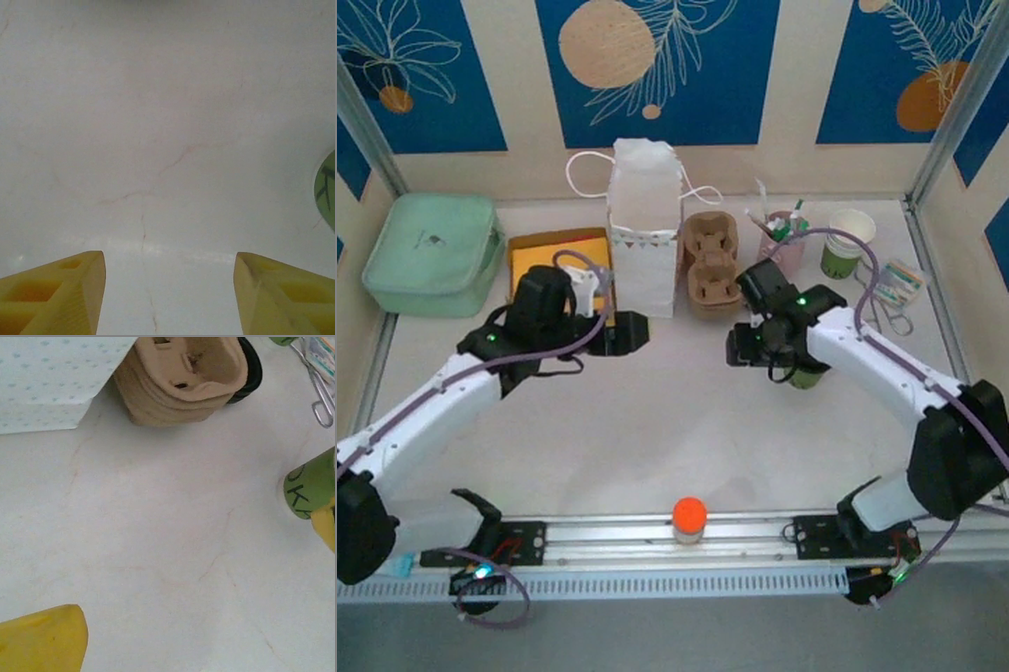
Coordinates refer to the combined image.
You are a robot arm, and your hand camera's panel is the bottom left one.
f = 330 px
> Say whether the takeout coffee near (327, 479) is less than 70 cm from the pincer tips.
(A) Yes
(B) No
A
